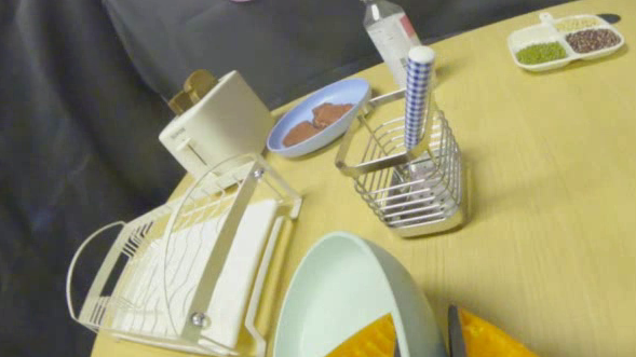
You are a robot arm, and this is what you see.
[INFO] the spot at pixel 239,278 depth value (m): 0.381
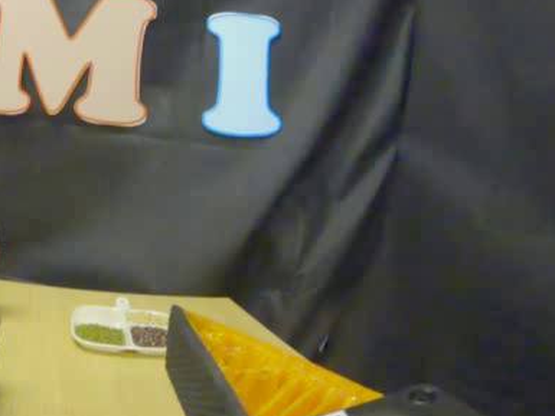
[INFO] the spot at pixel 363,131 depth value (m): 1.099
